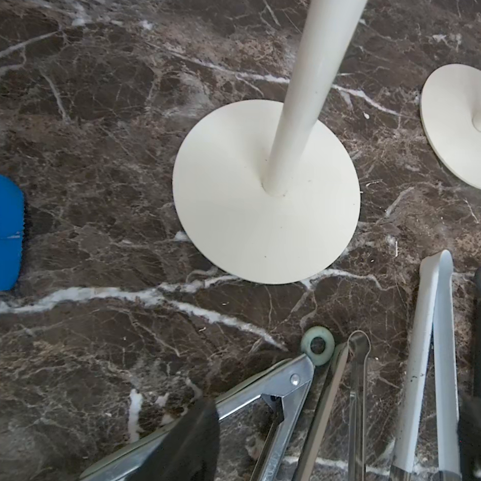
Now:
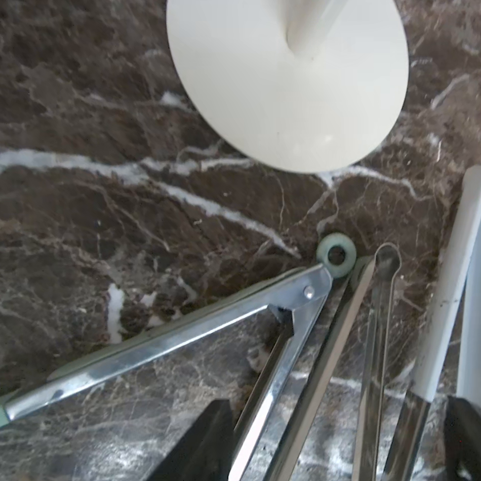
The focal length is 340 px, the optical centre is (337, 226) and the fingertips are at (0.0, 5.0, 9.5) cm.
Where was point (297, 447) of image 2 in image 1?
out of view
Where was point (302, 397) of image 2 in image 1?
[294, 478]
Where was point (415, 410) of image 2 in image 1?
out of view
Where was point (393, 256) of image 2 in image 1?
[364, 341]
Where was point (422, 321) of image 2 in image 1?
[399, 397]
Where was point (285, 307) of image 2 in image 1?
[275, 395]
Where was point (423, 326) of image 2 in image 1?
[400, 402]
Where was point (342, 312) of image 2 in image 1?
[324, 395]
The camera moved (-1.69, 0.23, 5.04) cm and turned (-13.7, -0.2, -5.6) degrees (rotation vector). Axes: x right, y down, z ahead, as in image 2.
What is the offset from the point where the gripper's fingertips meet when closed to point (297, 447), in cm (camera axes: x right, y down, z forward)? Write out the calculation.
In image 1: out of view, so can't triangulate
Depth by eye ≈ 16.5 cm
Right of the camera ≈ -1.9 cm
Down from the camera ≈ 10.0 cm
Offset = (right, down, depth) - fingertips = (-1.9, 10.0, 16.5) - (0.0, 5.0, 9.5) = (-1.9, 5.0, 7.0) cm
Between the fingers? no
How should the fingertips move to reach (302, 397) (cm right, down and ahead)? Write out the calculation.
In image 1: (294, 478)
Lens distortion: small, but non-square pixels can throw off triangulation
Depth by eye ≈ 17.1 cm
Right of the camera ≈ -1.7 cm
Down from the camera ≈ 8.0 cm
Offset = (right, down, depth) - fingertips = (-1.7, 8.0, 17.1) - (0.0, 5.0, 9.5) = (-1.7, 3.0, 7.6) cm
Between the fingers? no
